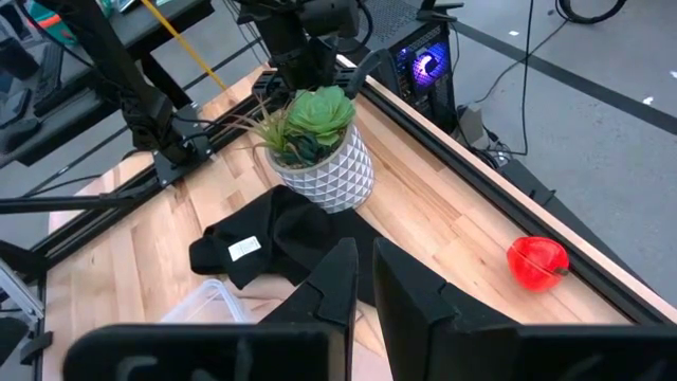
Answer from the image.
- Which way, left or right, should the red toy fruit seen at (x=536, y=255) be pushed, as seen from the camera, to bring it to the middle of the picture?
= left
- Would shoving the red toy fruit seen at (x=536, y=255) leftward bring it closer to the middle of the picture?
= yes
